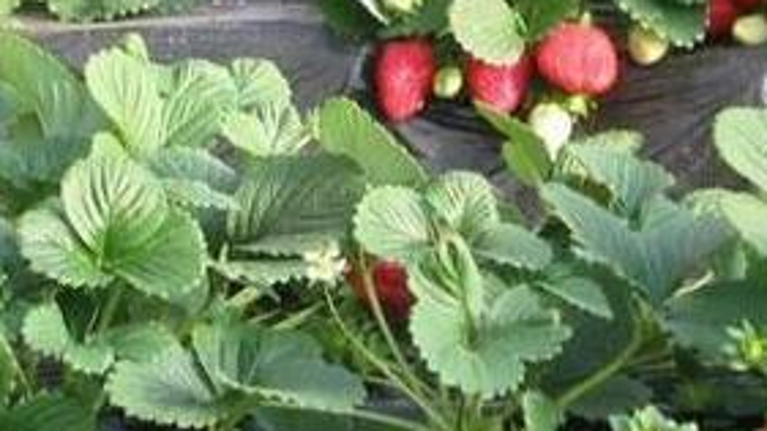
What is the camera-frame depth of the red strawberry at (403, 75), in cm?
327.1
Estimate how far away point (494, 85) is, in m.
3.209
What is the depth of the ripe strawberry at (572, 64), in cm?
320.3
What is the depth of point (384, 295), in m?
2.367
